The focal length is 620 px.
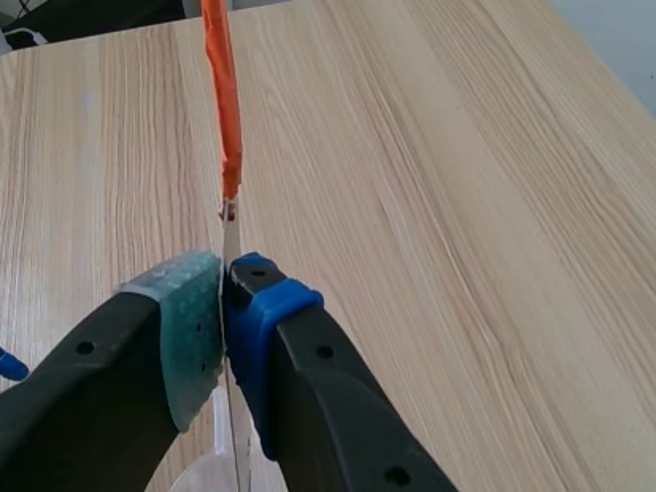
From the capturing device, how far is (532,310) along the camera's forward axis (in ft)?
1.452

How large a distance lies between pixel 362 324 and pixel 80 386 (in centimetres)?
36.4

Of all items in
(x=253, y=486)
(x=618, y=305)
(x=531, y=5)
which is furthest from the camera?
(x=531, y=5)

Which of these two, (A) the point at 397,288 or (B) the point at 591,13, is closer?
(A) the point at 397,288

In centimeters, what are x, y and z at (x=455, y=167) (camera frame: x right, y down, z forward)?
(10.5, -6.5, 52.9)

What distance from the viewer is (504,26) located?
2.140 feet

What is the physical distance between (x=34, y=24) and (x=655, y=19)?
3.244ft

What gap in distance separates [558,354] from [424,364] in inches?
3.50

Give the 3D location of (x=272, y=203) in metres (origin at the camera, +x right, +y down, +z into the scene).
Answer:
(-0.046, -0.034, 0.505)

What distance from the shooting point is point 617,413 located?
1.300 feet

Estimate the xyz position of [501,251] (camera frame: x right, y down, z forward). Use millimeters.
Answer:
(128, 4, 475)

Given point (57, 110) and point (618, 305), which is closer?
point (618, 305)

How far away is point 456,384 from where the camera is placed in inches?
16.07

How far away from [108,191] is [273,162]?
142 millimetres

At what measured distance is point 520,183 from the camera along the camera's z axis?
1.696 ft

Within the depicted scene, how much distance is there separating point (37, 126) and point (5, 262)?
15.9 cm

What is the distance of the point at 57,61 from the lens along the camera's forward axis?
625 millimetres

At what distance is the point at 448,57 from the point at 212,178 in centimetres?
26.9

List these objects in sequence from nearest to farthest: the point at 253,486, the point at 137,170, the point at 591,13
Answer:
the point at 253,486 → the point at 137,170 → the point at 591,13

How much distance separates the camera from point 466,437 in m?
0.387

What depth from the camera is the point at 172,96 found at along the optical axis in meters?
0.590

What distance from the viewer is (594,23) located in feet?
2.662

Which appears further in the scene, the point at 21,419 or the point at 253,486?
the point at 253,486
